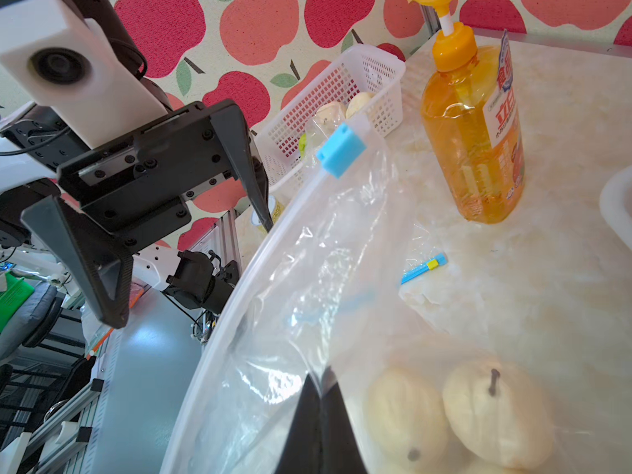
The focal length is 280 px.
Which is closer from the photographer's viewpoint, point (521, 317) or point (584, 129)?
point (521, 317)

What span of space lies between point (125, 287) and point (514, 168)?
0.394 m

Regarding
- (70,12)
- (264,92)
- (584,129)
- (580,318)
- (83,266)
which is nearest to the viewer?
(70,12)

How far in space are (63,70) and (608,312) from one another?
1.429 feet

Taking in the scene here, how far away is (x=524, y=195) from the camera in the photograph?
1.202 ft

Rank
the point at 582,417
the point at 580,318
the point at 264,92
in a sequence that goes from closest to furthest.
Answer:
the point at 582,417 → the point at 580,318 → the point at 264,92

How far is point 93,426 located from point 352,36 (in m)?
1.070

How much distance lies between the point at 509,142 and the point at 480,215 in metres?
0.099

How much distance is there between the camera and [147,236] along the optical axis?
7.47 inches

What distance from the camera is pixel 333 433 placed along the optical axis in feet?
0.232

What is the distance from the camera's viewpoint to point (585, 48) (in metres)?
0.425

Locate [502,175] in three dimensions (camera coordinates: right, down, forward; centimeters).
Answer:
(21.3, -6.6, 31.7)

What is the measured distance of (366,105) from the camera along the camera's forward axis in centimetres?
49.6

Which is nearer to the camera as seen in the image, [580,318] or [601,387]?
[601,387]

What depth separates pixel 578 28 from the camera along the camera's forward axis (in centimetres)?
44.6

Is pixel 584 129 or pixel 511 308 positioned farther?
pixel 584 129

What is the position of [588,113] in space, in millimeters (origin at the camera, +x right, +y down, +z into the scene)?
(366, -154, 369)

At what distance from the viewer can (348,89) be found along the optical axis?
68.7 centimetres

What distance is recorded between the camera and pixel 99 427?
0.669 meters

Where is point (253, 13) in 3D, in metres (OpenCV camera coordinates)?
(-0.132, -0.438, 0.577)

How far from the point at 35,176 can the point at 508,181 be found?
47.9cm

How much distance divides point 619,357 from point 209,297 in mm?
574

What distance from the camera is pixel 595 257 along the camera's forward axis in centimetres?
29.5
